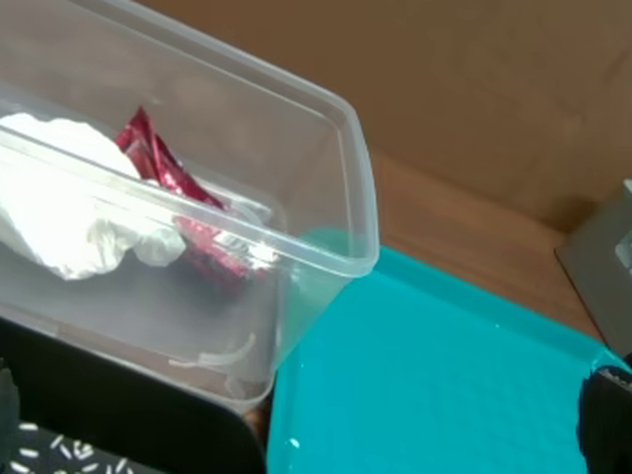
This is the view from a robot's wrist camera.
The side offset from the fingertips to the red wrapper works out to 0.035 m to the left.
The along-axis distance from the fingertips to the red wrapper works out to 0.138 m.
